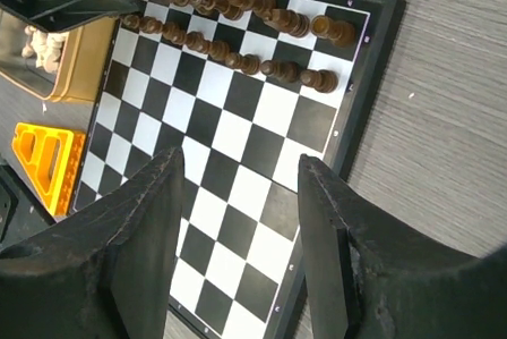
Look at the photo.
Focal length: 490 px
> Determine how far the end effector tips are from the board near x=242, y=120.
0.220 m
